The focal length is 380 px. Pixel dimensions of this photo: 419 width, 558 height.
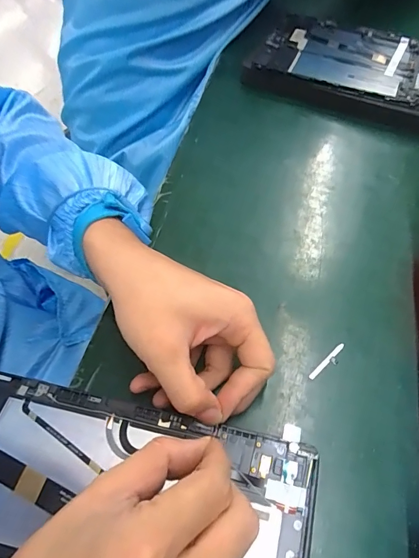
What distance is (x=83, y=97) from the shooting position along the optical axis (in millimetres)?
597

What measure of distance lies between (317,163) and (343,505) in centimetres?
31.7

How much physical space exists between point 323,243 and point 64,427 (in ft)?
0.825

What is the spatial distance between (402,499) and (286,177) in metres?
0.302

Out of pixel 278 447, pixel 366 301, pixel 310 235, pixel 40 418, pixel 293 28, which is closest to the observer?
pixel 278 447

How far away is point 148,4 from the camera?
50.7 centimetres

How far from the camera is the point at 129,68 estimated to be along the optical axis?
0.545 m

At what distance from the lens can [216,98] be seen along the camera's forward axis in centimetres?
50.7

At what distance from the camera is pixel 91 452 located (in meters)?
0.236

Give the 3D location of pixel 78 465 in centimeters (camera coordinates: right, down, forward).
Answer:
(-7.4, 11.2, 23.2)

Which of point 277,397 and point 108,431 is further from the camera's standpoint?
point 277,397

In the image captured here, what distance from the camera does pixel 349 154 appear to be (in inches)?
16.09

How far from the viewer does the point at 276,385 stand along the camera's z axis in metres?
0.272

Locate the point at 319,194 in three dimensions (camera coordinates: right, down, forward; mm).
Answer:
(116, -84, 376)

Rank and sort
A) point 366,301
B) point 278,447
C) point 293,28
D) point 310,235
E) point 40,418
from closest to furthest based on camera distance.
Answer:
point 278,447 → point 40,418 → point 366,301 → point 310,235 → point 293,28

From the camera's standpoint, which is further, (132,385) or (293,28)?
(293,28)

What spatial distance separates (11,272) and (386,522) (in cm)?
46.2

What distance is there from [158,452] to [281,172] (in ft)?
0.993

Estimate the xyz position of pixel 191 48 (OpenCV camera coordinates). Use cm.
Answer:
(-1.8, -31.4, 53.3)

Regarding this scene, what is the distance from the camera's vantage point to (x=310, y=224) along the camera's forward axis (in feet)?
1.165

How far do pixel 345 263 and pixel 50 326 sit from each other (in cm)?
33.6

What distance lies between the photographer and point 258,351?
0.234m

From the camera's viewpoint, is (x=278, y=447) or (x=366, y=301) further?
(x=366, y=301)
